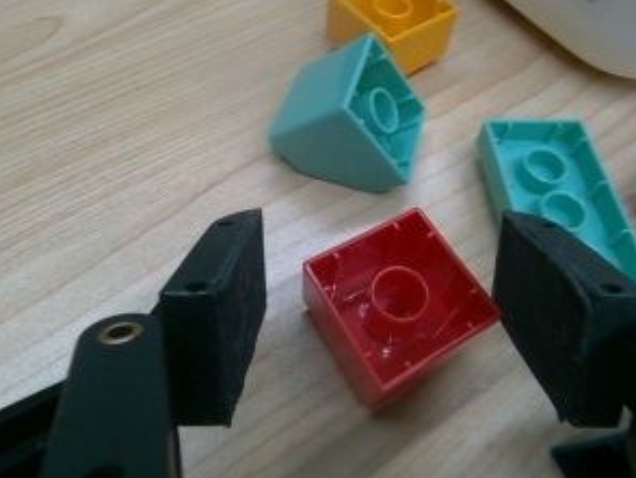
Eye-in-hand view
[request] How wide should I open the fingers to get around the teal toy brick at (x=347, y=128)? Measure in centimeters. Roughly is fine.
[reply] ~4 centimeters.
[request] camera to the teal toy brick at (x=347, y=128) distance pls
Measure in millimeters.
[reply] ~121 millimeters.
